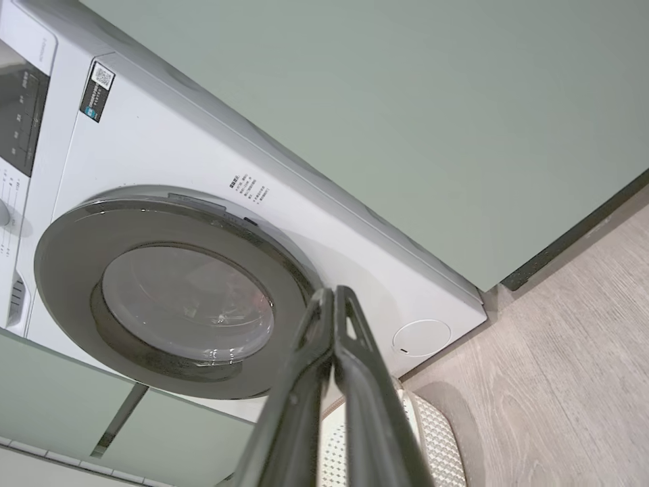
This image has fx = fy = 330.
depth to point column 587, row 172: 0.45 m
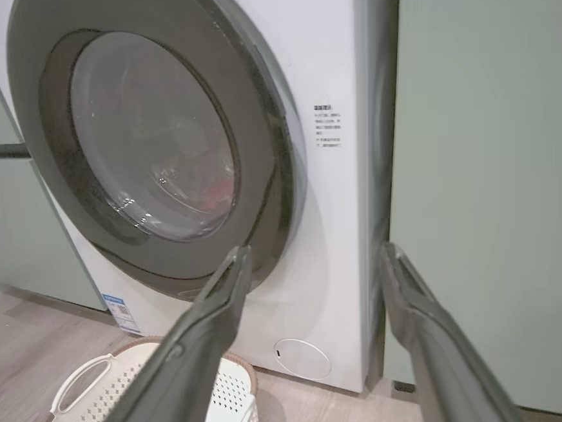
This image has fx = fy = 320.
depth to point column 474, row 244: 0.36 m
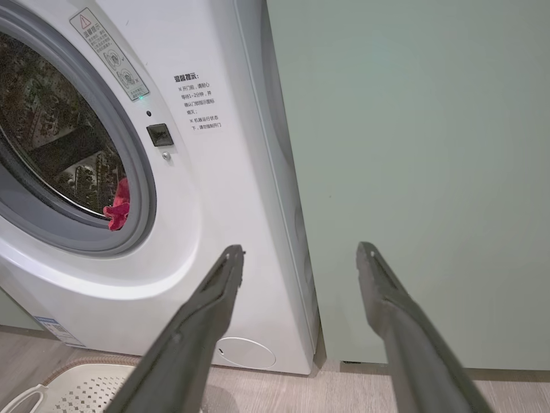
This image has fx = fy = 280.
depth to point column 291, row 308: 0.40 m
